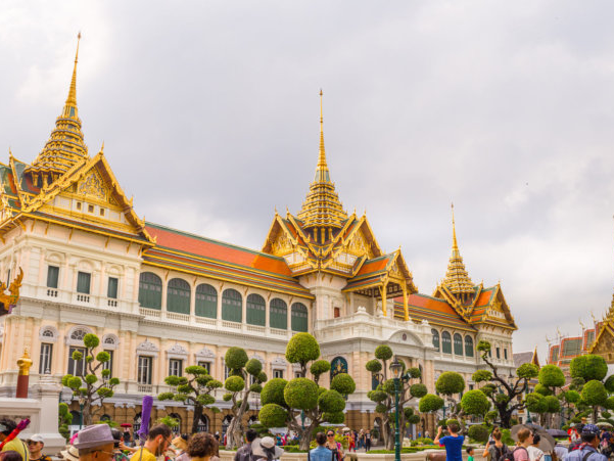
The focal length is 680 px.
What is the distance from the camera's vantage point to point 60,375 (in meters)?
30.2

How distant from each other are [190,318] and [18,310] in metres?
9.50

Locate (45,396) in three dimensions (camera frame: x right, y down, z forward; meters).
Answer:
(-5.32, 3.38, 14.11)

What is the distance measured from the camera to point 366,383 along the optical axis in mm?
40237

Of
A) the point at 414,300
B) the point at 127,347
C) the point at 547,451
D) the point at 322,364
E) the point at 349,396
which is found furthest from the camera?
the point at 414,300

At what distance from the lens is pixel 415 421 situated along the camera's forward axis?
2963 cm

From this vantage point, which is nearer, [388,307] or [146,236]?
[146,236]

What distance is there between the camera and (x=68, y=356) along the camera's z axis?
3098 centimetres

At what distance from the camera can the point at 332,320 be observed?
4273cm

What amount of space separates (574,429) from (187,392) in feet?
49.6

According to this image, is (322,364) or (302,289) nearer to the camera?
(322,364)

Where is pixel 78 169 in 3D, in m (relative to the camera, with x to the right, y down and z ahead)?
(-10.96, -2.94, 33.12)

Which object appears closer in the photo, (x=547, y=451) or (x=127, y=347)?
(x=547, y=451)

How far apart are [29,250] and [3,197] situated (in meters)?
3.22

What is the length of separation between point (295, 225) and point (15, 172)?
19.2 m

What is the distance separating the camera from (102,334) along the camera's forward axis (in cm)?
3235

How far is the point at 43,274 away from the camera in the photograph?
30.9 meters

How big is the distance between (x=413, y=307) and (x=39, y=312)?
3064 centimetres

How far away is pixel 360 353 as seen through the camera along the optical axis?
133 ft

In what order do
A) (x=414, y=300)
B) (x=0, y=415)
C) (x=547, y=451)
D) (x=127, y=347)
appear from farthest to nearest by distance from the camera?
(x=414, y=300)
(x=127, y=347)
(x=0, y=415)
(x=547, y=451)

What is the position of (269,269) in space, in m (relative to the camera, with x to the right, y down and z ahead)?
(-2.43, 2.51, 43.87)

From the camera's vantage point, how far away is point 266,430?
89.7 ft

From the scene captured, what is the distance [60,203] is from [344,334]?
18.2 metres
